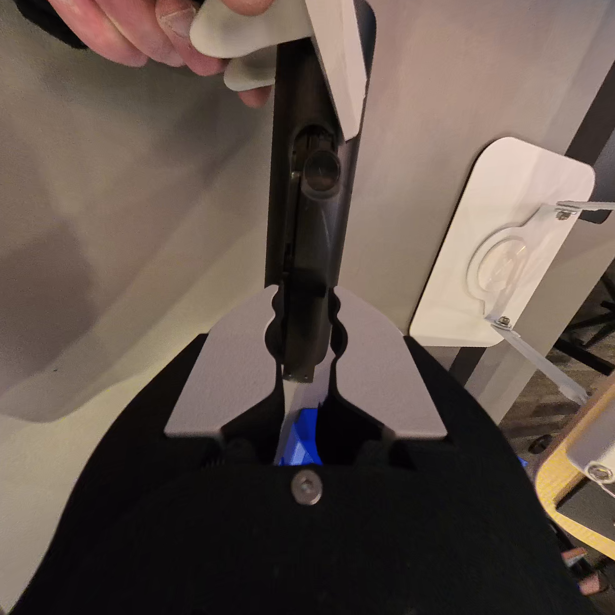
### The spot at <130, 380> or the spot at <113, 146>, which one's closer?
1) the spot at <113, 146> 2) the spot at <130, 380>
1

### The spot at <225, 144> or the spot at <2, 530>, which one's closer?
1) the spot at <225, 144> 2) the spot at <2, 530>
1

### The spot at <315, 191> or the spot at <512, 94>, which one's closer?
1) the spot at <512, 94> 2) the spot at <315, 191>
2

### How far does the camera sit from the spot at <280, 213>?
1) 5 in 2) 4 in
1

